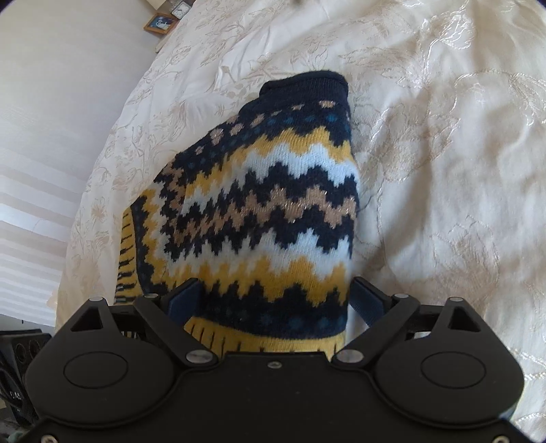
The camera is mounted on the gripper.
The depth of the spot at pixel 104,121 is 1.040 m.
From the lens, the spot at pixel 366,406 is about 0.039 m away.
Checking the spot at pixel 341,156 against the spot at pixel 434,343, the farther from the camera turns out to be the spot at pixel 341,156.
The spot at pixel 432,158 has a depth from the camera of 0.103 m.
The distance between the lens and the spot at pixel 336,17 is 0.170 m.
